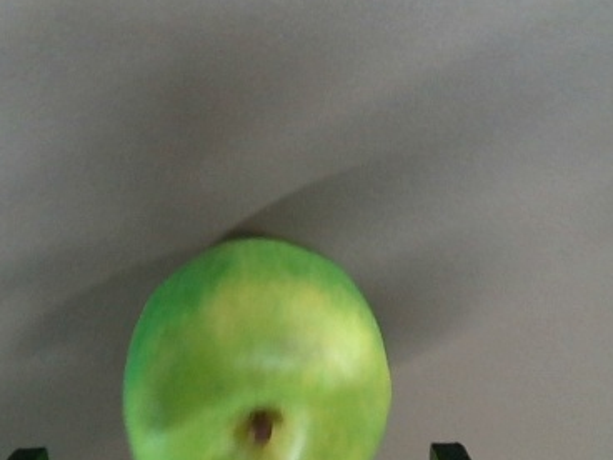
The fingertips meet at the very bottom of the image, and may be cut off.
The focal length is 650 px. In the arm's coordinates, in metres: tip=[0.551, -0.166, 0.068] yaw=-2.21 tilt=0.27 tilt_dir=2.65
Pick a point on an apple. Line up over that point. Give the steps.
Apple: at (255, 380)
Going straight down, the gripper lands at: (241, 433)
Error right in the image ≈ 0.005 m
Error up in the image ≈ 0.017 m
Image right, in the arm's axes = (cos(yaw), sin(yaw)) = (cos(-2.21), sin(-2.21)) = (-0.597, -0.803)
Image up, in the arm's axes = (-sin(yaw), cos(yaw)) = (0.803, -0.597)
Move = error right * image right + error up * image up = 0.005 * (-0.597, -0.803) + 0.017 * (0.803, -0.597) = (0.011, -0.014) m
Target = tip + move = (0.551, -0.166) + (0.011, -0.014) = (0.562, -0.180) m
Length of the move = sqrt(0.011^2 + (-0.014)^2) = 0.018 m
Lined up to begin with (within 0.02 m)? 0.018 < 0.02, so yes
